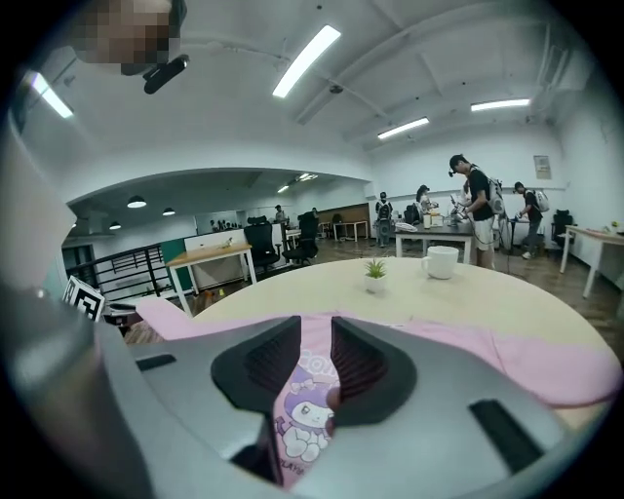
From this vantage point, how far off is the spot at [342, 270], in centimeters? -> 59.3 centimeters
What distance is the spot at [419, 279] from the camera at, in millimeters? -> 416 millimeters
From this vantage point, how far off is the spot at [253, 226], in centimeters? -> 248.2 centimeters
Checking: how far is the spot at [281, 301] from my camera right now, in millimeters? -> 402 millimeters
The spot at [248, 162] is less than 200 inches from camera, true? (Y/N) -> Y
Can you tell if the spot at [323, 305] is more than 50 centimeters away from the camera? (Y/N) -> N
